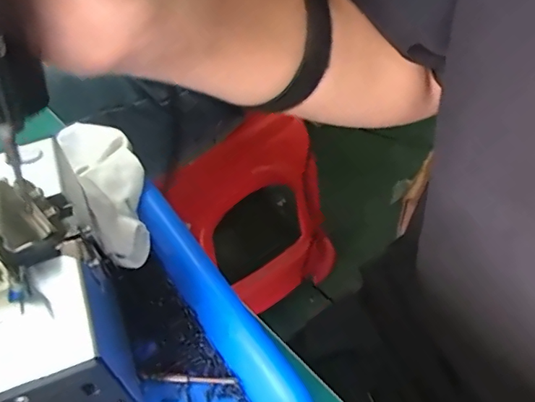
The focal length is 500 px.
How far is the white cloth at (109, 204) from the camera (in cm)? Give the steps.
Endpoints: (80, 122), (142, 266)
Physical size ≈ 9.2 cm
Size in the image = √((142 - 80)² + (266 - 122)²) = 157 px
Depth = focal length × physical size / size in the image = 500 × 9.2 / 157 = 29.3 cm
